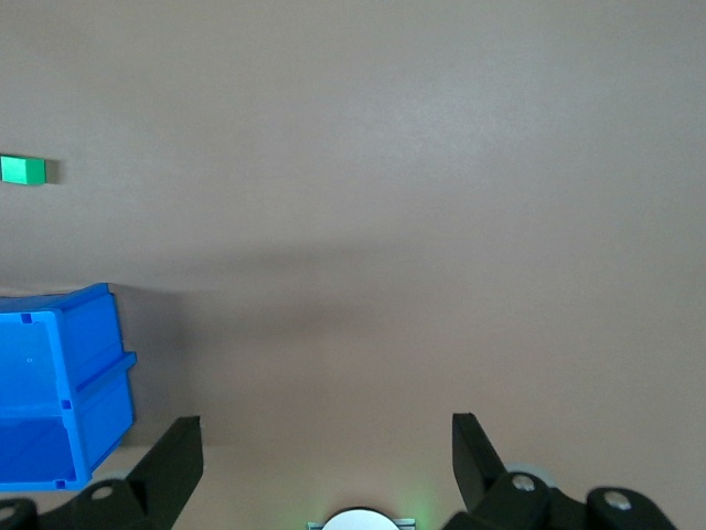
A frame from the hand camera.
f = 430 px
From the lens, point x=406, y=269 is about 631 millimetres away.
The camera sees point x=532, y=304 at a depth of 630 millimetres.
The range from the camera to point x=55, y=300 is 596 millimetres.
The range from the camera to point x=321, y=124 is 594 millimetres.
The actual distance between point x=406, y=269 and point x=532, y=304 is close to 193 millimetres.
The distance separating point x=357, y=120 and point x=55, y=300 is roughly 494 millimetres.
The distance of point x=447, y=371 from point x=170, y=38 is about 623 millimetres.
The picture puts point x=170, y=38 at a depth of 579 millimetres.
